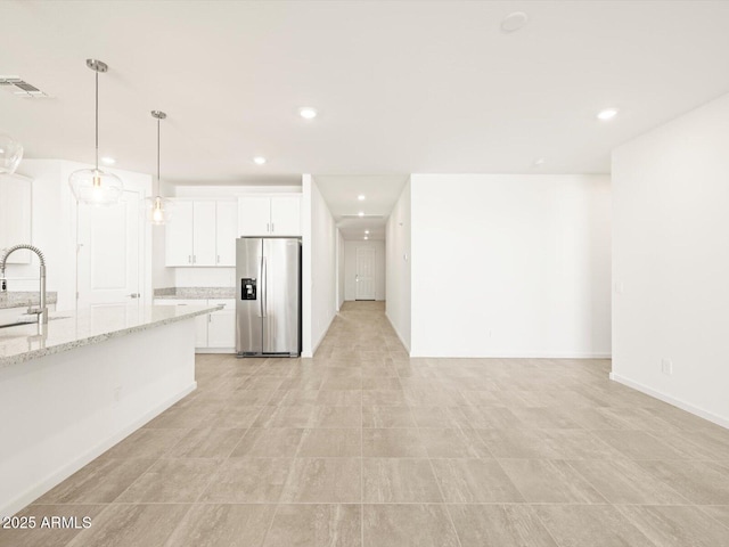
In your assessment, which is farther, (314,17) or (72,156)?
(72,156)

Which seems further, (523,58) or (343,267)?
(343,267)

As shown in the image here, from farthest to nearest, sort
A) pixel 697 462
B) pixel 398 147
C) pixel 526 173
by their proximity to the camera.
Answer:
1. pixel 526 173
2. pixel 398 147
3. pixel 697 462

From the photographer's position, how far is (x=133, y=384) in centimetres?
261

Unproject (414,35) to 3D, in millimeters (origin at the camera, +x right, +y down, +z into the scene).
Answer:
(308, -1477, 1997)

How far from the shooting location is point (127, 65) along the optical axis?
2281 mm

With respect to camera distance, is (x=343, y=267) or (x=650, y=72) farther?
(x=343, y=267)

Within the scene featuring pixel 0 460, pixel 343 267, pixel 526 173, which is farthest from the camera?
pixel 343 267

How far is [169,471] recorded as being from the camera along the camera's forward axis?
2049mm

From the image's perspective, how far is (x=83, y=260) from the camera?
14.4 ft

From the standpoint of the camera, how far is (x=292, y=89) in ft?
8.48

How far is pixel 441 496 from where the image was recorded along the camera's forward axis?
1.83 meters

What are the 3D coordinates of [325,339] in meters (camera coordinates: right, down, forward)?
(-0.77, 1.29, 6.30)

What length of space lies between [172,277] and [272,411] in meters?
3.68

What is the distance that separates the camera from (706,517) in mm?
1672

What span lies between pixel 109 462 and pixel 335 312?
7382mm

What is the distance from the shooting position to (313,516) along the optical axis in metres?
1.67

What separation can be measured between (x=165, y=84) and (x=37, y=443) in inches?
101

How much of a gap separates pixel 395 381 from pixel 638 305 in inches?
112

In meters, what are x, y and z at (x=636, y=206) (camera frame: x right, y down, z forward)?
(3.05, -0.75, 3.61)

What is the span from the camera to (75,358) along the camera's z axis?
2.09 meters

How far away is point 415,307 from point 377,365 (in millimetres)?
1064

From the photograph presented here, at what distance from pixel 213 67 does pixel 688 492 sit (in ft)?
13.4
